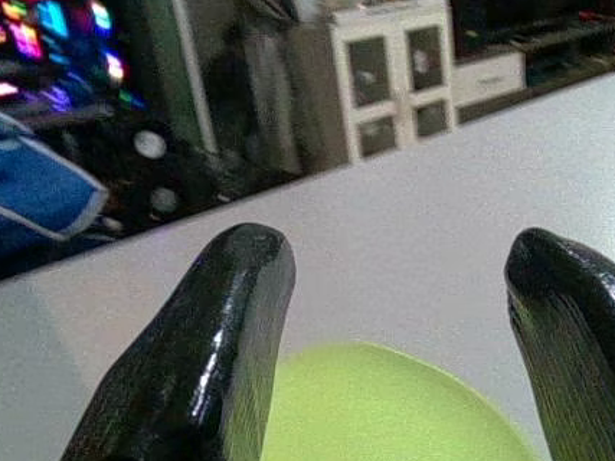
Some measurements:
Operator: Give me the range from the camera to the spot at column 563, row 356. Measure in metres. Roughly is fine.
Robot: approximately 0.08 m
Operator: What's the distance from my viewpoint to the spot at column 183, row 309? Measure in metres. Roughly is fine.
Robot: approximately 0.08 m
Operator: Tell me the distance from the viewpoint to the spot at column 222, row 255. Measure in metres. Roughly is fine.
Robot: approximately 0.09 m
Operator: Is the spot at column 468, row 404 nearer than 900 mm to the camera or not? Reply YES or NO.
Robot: YES
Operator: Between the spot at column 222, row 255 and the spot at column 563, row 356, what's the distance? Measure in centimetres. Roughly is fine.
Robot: approximately 5 cm
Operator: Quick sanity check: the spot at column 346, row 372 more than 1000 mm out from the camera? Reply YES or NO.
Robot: NO
